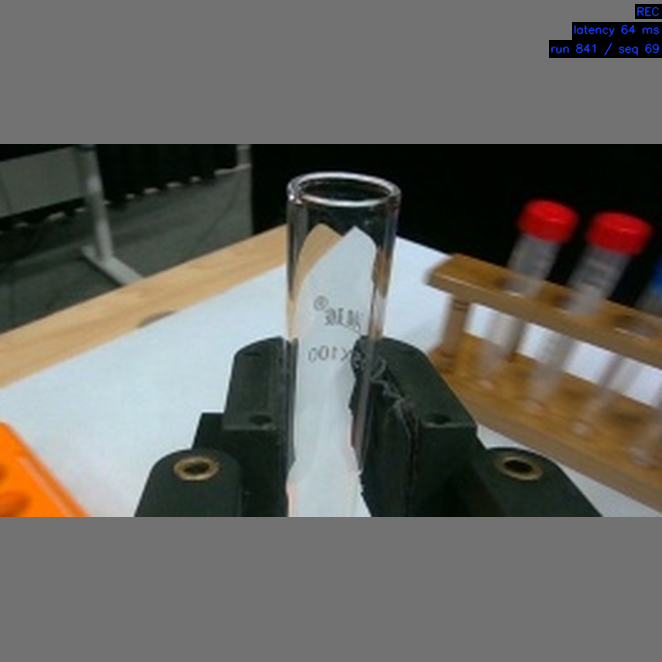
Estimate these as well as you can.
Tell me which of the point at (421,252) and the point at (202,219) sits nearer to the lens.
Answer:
point at (421,252)
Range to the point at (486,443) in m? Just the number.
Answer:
0.32
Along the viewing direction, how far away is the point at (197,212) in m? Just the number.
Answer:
2.22
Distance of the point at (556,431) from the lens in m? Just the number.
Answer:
0.32
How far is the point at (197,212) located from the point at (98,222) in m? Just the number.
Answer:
0.60
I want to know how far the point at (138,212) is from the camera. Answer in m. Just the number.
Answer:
2.18
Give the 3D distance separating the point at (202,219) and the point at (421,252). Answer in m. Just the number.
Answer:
1.76
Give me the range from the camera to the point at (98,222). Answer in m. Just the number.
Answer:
1.67
